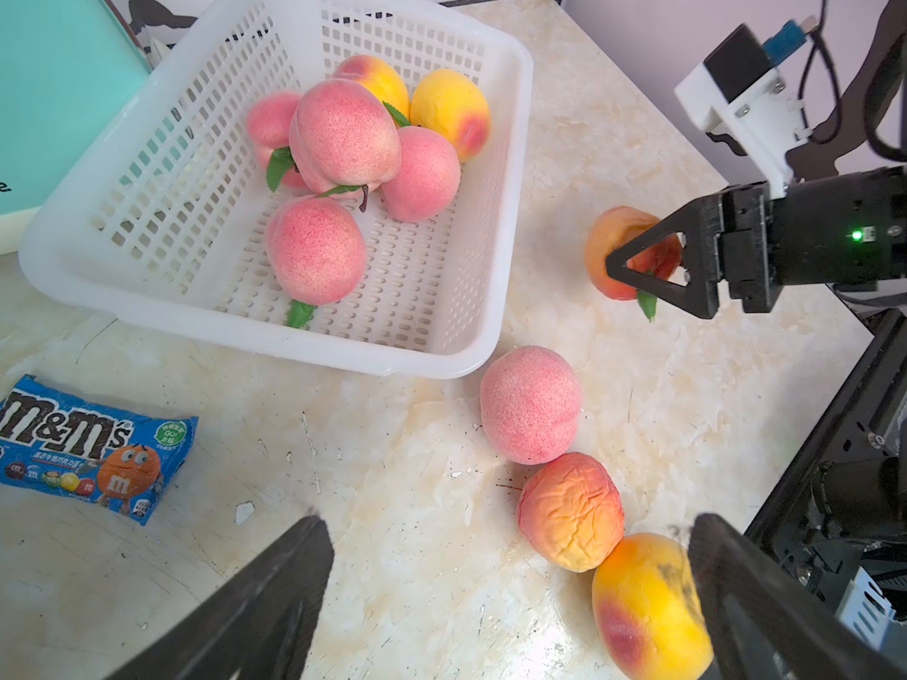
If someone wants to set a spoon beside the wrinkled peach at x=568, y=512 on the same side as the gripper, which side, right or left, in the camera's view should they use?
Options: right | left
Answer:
left
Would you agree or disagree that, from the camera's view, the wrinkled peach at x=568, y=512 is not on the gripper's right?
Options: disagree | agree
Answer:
disagree
